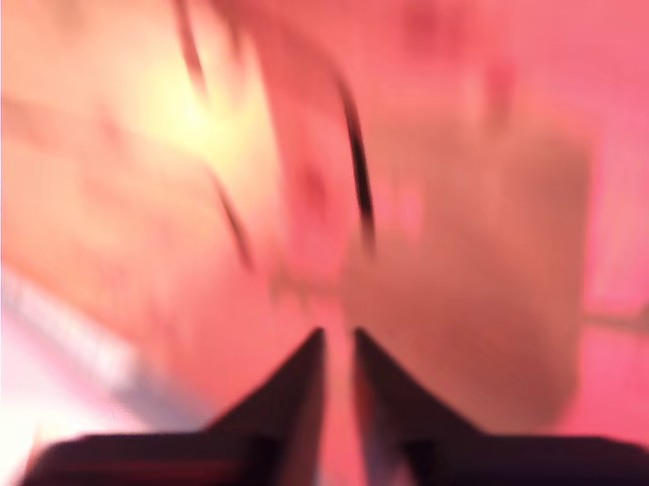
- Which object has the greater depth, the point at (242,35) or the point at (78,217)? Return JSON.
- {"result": "point at (78,217)"}
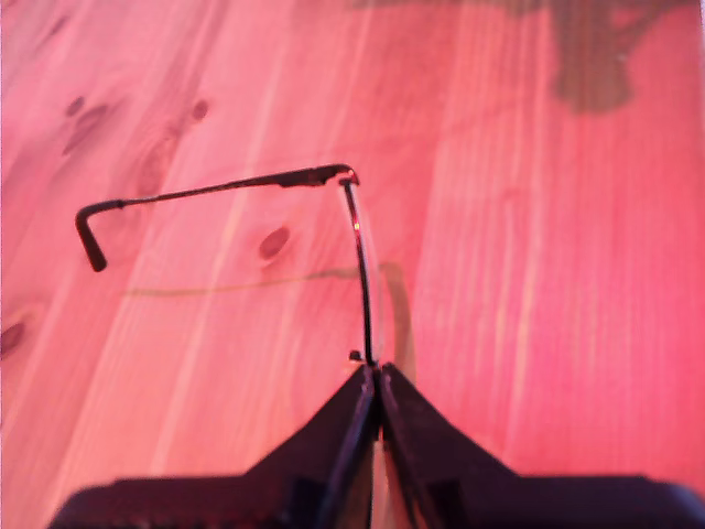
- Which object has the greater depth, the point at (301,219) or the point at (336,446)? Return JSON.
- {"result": "point at (301,219)"}
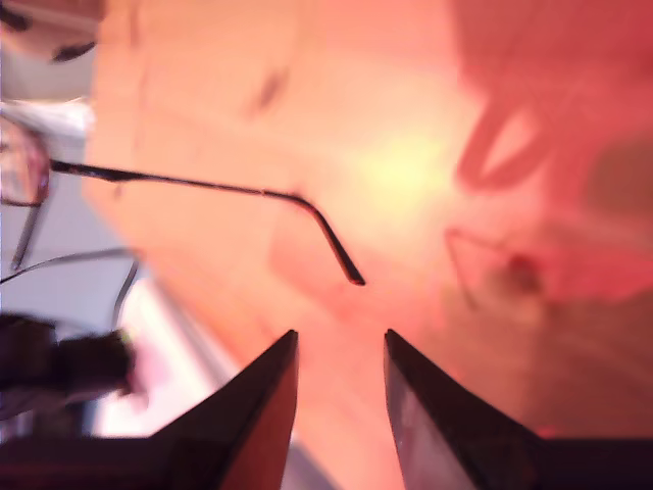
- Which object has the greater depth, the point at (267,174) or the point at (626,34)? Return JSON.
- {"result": "point at (267,174)"}
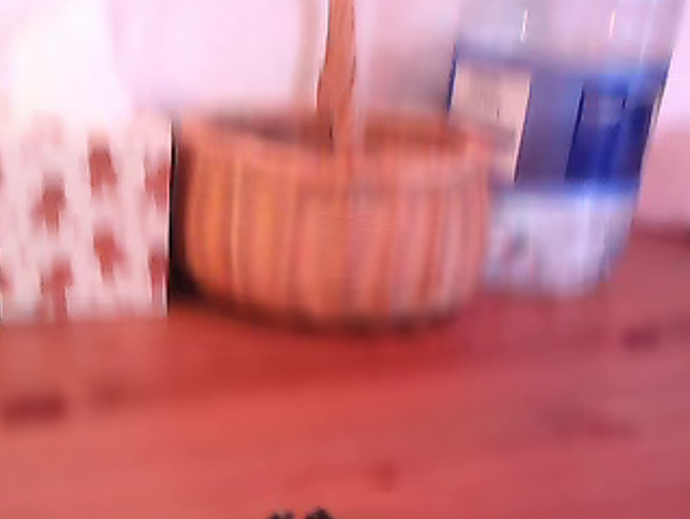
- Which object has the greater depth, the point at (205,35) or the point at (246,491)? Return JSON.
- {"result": "point at (205,35)"}
